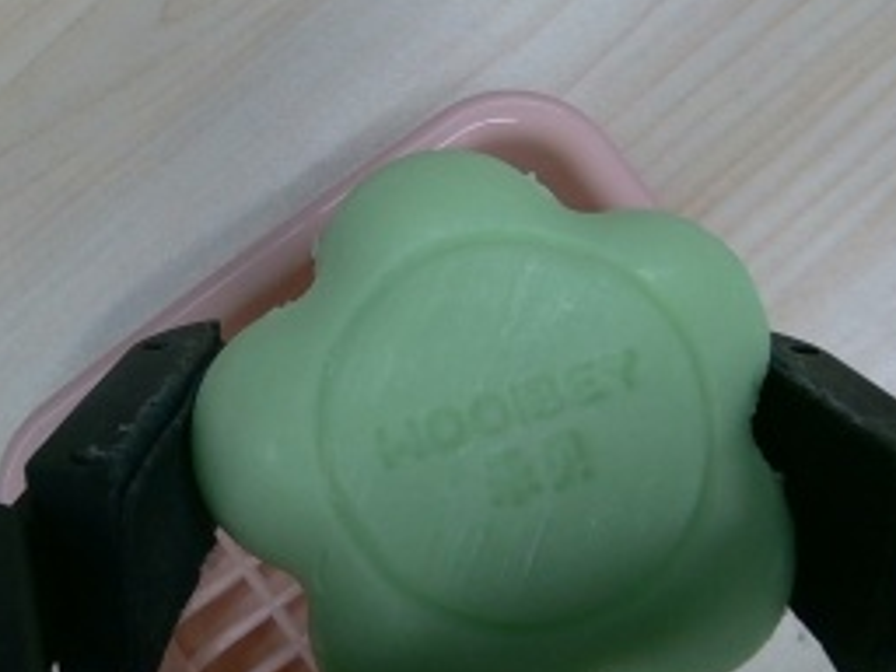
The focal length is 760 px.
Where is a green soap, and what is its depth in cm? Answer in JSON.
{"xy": [477, 453], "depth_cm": 7.1}
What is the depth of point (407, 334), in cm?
7.2
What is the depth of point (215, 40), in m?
0.163
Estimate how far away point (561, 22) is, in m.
0.161
